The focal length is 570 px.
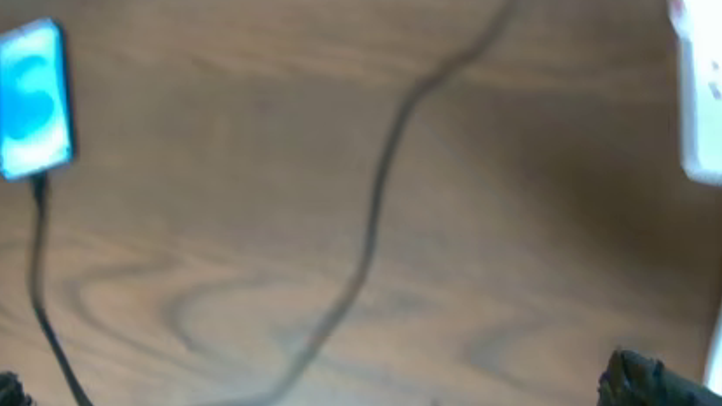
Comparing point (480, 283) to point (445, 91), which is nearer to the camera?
point (480, 283)

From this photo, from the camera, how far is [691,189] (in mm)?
431

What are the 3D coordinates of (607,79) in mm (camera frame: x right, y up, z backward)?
(191, 97, -464)

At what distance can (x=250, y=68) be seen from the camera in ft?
1.652

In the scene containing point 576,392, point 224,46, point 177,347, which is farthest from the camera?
point 224,46

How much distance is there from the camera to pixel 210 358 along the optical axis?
16.82 inches

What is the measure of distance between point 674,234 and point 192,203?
0.365 meters

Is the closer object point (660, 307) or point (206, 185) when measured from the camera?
point (660, 307)

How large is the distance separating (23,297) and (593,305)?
17.88 inches

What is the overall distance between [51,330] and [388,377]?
11.03 inches

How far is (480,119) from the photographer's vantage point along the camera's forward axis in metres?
0.465

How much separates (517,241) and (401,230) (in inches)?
3.31

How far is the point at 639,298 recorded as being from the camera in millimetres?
411

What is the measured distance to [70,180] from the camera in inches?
19.23

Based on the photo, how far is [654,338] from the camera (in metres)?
0.402

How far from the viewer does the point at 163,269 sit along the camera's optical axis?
453 mm

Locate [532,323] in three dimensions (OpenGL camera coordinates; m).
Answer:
(0.119, -0.085, -0.413)

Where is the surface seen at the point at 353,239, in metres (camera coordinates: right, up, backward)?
(-0.008, -0.029, -0.445)

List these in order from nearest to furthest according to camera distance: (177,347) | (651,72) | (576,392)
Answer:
(576,392), (177,347), (651,72)

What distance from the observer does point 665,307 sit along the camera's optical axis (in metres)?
0.408

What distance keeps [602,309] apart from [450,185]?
136 millimetres

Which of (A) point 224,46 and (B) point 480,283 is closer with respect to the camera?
(B) point 480,283

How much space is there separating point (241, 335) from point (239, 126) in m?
0.179
